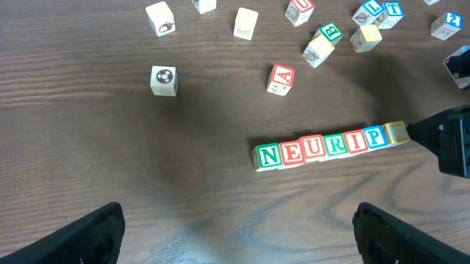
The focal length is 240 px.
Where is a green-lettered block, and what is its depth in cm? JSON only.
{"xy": [266, 153], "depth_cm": 29.7}
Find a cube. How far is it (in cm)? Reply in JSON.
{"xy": [296, 15], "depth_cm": 38.0}
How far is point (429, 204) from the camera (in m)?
0.335
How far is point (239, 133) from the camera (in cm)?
33.1
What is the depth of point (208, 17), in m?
0.382
